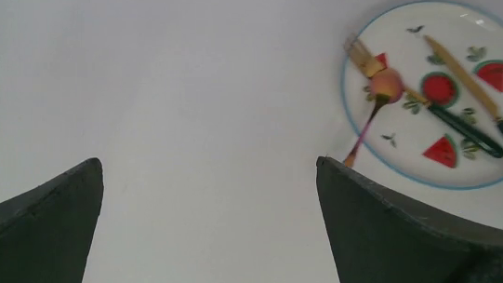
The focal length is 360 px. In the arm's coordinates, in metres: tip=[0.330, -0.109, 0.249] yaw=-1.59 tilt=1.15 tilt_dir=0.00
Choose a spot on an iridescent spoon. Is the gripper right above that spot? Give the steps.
Iridescent spoon: at (385, 82)
Where the gripper would land: (224, 200)
Error right in the image ≈ 0.172 m
Error up in the image ≈ 0.117 m
Image right, in the arm's axes = (cos(yaw), sin(yaw)) = (cos(-1.59), sin(-1.59)) = (-0.019, -1.000)
Image up, in the arm's axes = (-sin(yaw), cos(yaw)) = (1.000, -0.019)
Move = error right × image right + error up × image up = 0.172 × (-0.019, -1.000) + 0.117 × (1.000, -0.019) = (0.114, -0.174) m
Target = tip + move = (0.330, -0.109) + (0.114, -0.174) = (0.444, -0.283) m
Distance to move = √(0.114² + (-0.174)²) = 0.208 m
Lined up (within 0.02 m)? 0.208 ≥ 0.02, so no
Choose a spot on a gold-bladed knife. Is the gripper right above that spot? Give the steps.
Gold-bladed knife: at (439, 49)
Where the gripper would land: (224, 200)
Error right in the image ≈ 0.239 m
Error up in the image ≈ 0.157 m
Image right, in the arm's axes = (cos(yaw), sin(yaw)) = (cos(-1.59), sin(-1.59)) = (-0.019, -1.000)
Image up, in the arm's axes = (-sin(yaw), cos(yaw)) = (1.000, -0.019)
Move = error right × image right + error up × image up = 0.239 × (-0.019, -1.000) + 0.157 × (1.000, -0.019) = (0.152, -0.242) m
Target = tip + move = (0.330, -0.109) + (0.152, -0.242) = (0.482, -0.351) m
Distance to move = √(0.152² + (-0.242)²) = 0.286 m
Lined up (within 0.02 m)? 0.286 ≥ 0.02, so no
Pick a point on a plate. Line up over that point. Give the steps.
Plate: at (406, 136)
Where the gripper would land: (224, 200)
Error right in the image ≈ 0.192 m
Error up in the image ≈ 0.062 m
Image right, in the arm's axes = (cos(yaw), sin(yaw)) = (cos(-1.59), sin(-1.59)) = (-0.019, -1.000)
Image up, in the arm's axes = (-sin(yaw), cos(yaw)) = (1.000, -0.019)
Move = error right × image right + error up × image up = 0.192 × (-0.019, -1.000) + 0.062 × (1.000, -0.019) = (0.058, -0.193) m
Target = tip + move = (0.330, -0.109) + (0.058, -0.193) = (0.388, -0.302) m
Distance to move = √(0.058² + (-0.193)²) = 0.202 m
Lined up before moving (within 0.02 m)? 0.202 ≥ 0.02, so no
